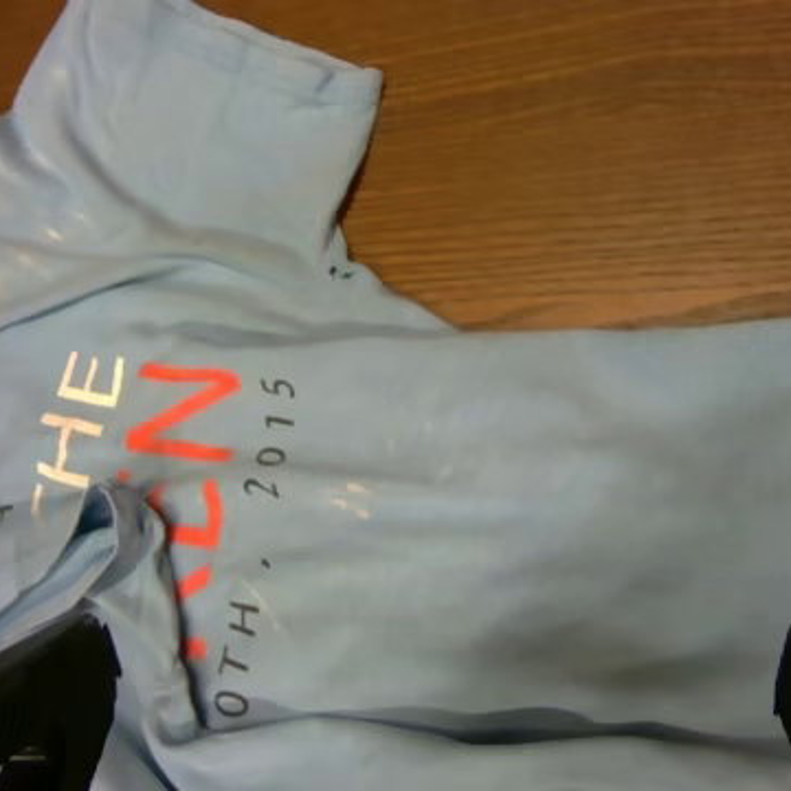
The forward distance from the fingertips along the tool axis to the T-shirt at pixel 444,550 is 5.9 inches.
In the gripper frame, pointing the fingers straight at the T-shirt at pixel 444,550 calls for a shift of 0.1 inches to the left and 3.8 inches down.
